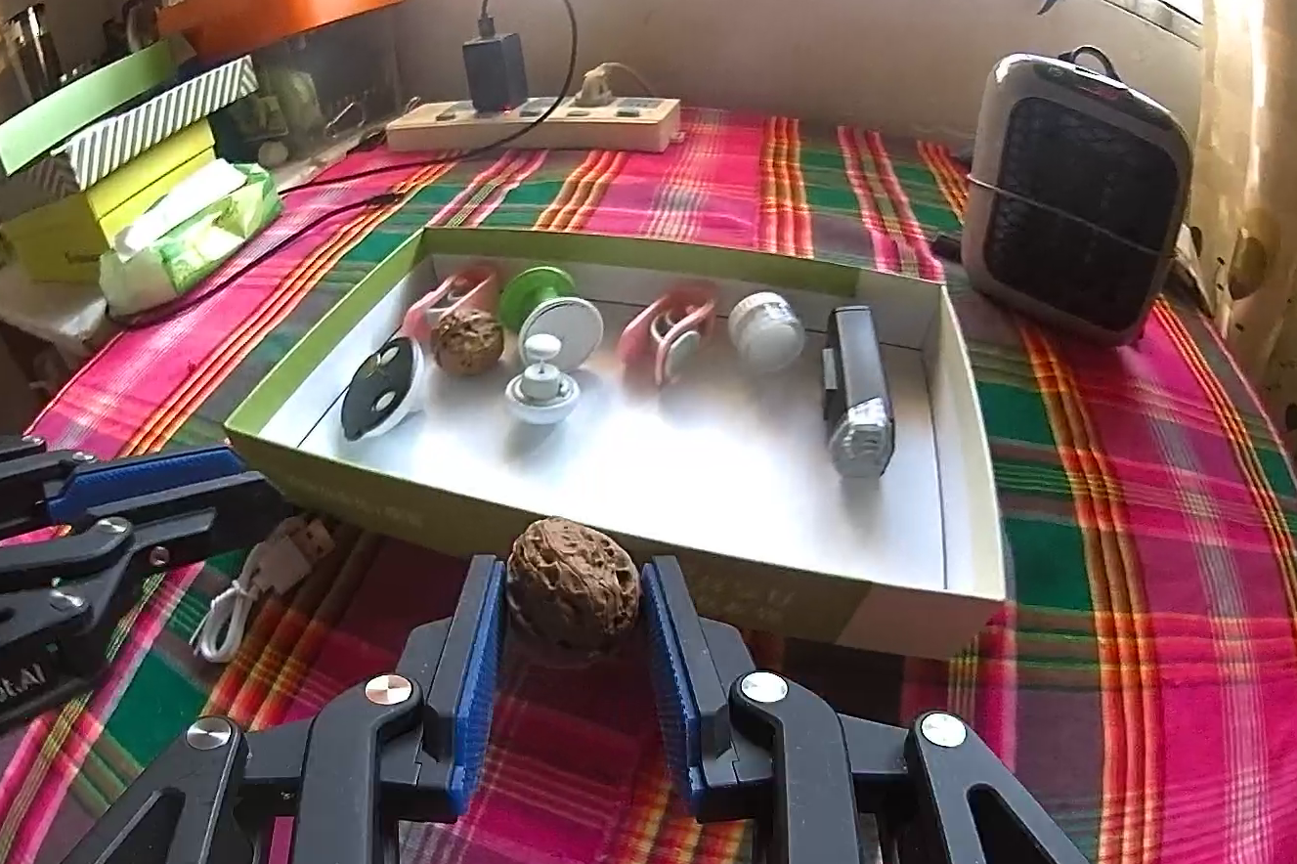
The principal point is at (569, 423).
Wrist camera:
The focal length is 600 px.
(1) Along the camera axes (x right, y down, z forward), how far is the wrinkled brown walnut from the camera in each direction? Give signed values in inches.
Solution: 0.0, 1.3, 4.2
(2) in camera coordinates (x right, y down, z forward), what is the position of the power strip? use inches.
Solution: 1.6, -8.7, 16.3
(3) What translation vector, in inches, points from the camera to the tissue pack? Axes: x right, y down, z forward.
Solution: -9.9, -4.9, 13.1
